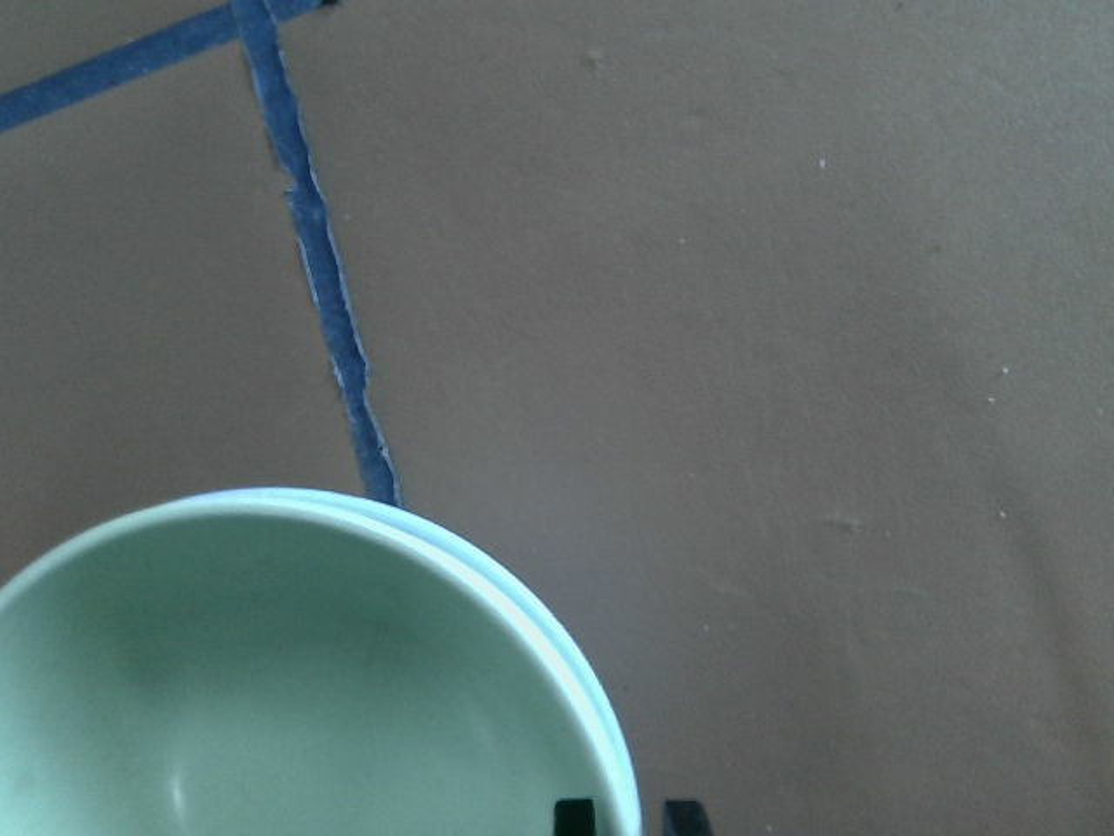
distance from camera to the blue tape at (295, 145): 207 mm
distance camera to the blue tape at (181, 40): 211 mm
